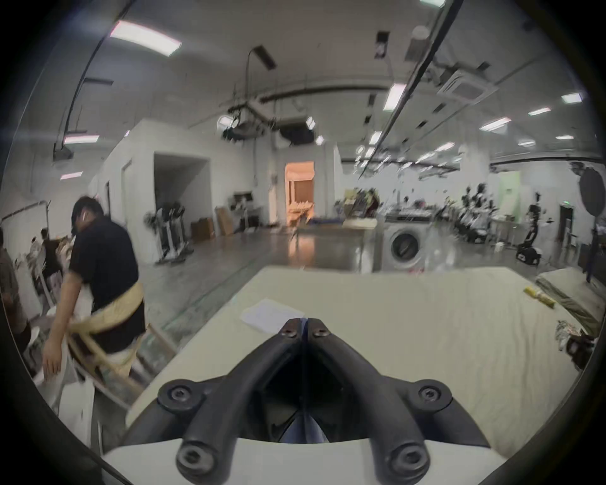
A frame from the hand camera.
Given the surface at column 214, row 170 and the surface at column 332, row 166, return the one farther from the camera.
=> the surface at column 332, row 166
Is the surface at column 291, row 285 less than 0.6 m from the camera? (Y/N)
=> N
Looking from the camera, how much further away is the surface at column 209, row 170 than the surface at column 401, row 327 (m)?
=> approx. 3.96 m
